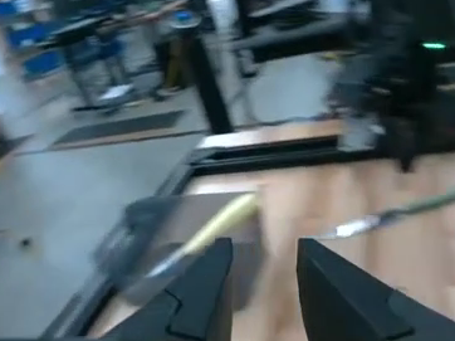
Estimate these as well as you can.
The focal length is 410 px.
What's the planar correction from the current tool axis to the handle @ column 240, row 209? right by 0.3 centimetres, down by 14.1 centimetres
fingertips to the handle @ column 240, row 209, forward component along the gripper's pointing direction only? 35.5 centimetres
